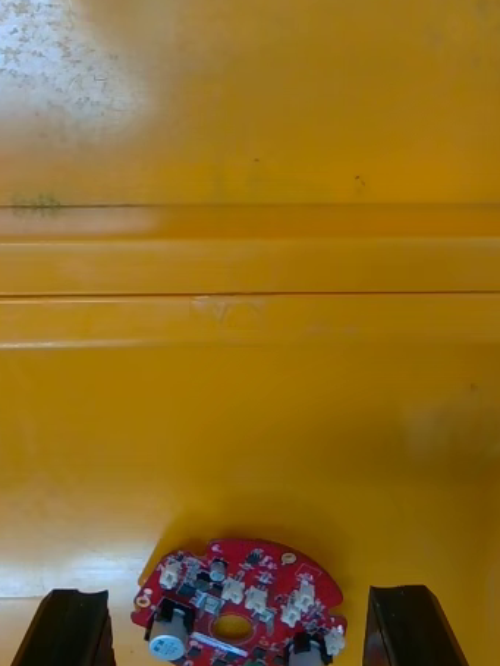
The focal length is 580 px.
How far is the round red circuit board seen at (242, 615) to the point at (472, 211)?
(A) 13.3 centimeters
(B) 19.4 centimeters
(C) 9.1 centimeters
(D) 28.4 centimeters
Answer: B
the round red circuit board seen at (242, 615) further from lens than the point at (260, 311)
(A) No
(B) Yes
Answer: B
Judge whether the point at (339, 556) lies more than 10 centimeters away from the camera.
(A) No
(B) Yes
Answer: B
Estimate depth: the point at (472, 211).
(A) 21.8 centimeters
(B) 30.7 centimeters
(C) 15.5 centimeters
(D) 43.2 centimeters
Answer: A
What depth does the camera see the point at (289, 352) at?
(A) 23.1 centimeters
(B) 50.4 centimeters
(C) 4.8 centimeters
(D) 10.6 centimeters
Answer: A
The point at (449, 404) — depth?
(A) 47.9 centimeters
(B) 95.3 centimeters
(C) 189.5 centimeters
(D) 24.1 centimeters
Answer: D
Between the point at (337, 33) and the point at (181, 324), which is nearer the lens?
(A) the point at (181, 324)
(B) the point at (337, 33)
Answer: A
